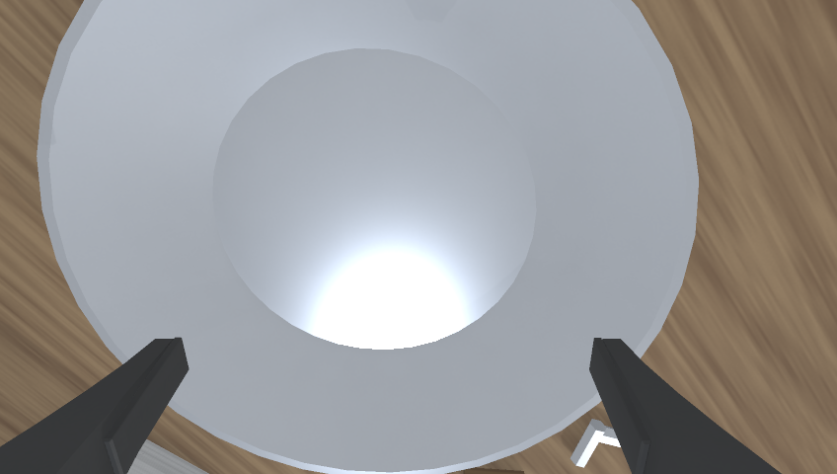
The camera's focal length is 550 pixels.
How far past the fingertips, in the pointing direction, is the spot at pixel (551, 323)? about 3.6cm
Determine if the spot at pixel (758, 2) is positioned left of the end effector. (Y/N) N
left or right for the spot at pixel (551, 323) right
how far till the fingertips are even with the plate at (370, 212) about 4.4cm
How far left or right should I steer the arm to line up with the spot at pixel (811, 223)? right 12.4cm
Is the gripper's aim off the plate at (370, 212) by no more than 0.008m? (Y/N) N
